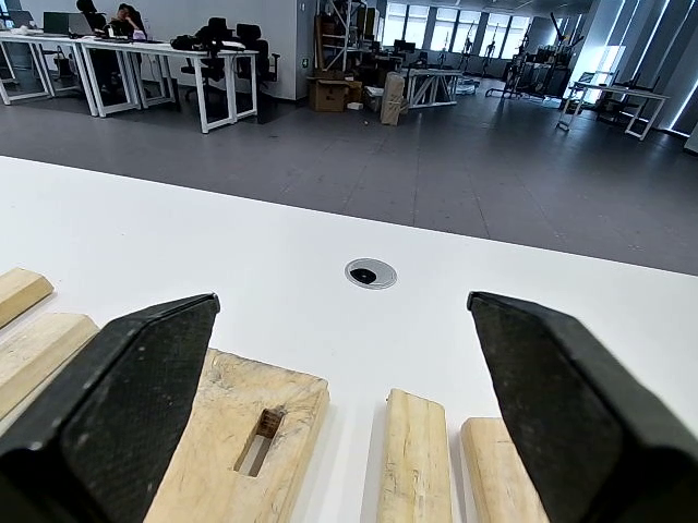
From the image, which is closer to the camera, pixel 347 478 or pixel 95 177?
pixel 347 478

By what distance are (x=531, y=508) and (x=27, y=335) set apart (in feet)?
1.106

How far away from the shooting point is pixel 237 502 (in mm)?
157

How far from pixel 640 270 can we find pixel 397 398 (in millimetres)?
417

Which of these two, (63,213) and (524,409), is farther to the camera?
(63,213)

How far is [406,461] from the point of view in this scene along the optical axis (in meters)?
0.184

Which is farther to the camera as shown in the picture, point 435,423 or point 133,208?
point 133,208

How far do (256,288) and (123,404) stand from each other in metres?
0.276

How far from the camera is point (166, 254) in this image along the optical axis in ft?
1.196

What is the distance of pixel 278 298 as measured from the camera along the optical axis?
32.2 centimetres

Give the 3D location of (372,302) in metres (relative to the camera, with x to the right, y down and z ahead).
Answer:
(0.027, 0.020, 0.330)

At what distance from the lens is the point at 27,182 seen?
0.475 metres

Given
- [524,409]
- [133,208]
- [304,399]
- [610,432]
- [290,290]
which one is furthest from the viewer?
[133,208]

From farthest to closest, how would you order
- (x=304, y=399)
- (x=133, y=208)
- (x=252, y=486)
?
(x=133, y=208)
(x=304, y=399)
(x=252, y=486)

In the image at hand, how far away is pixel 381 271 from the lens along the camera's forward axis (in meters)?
0.373

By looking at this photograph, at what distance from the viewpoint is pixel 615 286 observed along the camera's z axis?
394mm

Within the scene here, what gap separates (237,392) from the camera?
204 millimetres

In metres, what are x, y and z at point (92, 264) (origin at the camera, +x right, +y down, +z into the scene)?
(-0.259, -0.019, 0.339)

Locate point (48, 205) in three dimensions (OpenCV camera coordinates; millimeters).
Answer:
(-386, -100, 429)

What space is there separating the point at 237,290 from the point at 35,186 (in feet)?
1.286

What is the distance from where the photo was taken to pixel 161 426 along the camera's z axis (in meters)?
0.071

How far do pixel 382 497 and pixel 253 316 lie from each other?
181 millimetres

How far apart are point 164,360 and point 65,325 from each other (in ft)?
0.783
